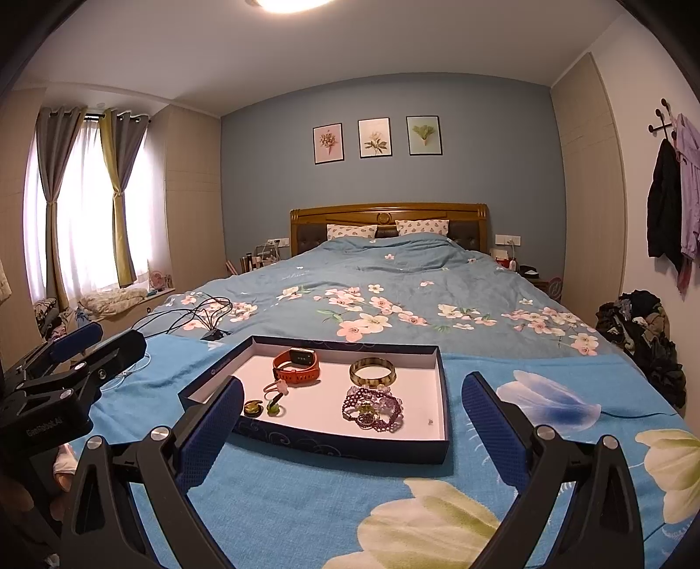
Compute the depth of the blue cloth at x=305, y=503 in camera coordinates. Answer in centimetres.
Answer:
17.0 centimetres
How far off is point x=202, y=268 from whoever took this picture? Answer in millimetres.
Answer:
2526 millimetres
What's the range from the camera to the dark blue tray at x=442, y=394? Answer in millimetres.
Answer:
274 millimetres
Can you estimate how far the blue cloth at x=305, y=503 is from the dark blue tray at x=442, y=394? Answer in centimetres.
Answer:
18.2 centimetres
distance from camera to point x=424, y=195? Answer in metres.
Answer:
2.168 metres
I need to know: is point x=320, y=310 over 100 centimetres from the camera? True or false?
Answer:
false
